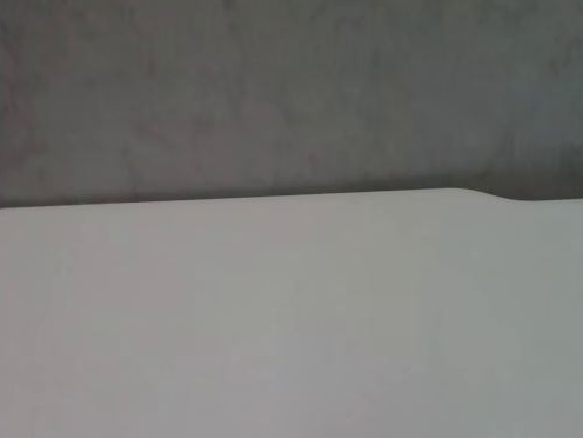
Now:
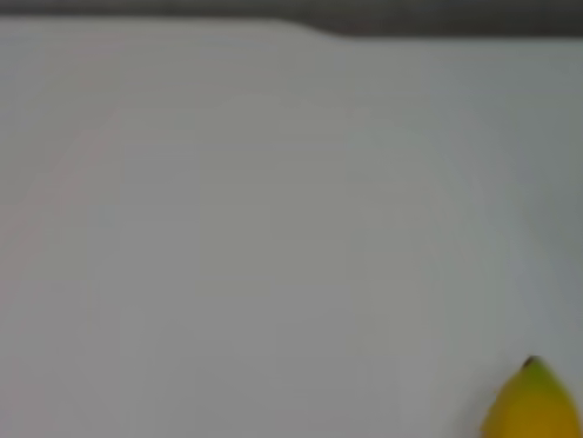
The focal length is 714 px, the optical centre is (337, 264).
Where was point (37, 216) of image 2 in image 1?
[275, 384]
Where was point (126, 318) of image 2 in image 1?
out of view
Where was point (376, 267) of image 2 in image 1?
[576, 435]
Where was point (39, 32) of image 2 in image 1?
[256, 216]
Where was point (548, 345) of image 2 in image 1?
out of view
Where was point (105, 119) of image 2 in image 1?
[319, 294]
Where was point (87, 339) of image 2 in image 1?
out of view
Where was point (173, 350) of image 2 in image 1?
out of view
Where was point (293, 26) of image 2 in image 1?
[467, 200]
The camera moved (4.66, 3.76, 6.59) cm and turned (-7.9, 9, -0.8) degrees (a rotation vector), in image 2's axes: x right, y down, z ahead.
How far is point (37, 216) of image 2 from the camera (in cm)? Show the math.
In image 1: (275, 384)
Lens distortion: small
Corrected for the turn = (275, 384) rotated by (7.9, -9, 0.8) degrees = (160, 284)
Parallax in x = 160 - 37 = 123 px
Pixels from centre = 160 - 337 = -177 px
Depth = (focal length * move right - pixels from centre * move ahead) / parallax = (714 * 4.66 - (-177) * 6.59) / 123 = (3327.24 - (-1166.43)) / 123 = 4493.67 / 123 = 36.5 cm
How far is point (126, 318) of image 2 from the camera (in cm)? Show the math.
In image 1: out of view, so can't triangulate
Estimated depth ≈ 33.3 cm
